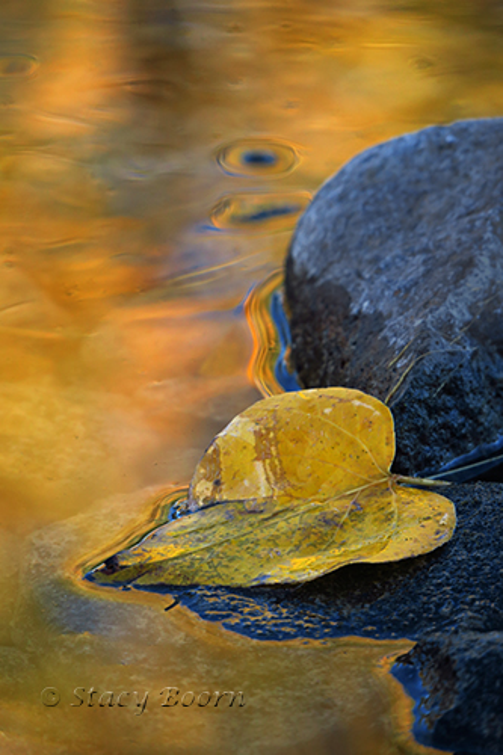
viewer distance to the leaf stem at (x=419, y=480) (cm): 33.6
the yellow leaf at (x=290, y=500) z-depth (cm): 32.5
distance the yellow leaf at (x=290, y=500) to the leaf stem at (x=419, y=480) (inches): 1.4
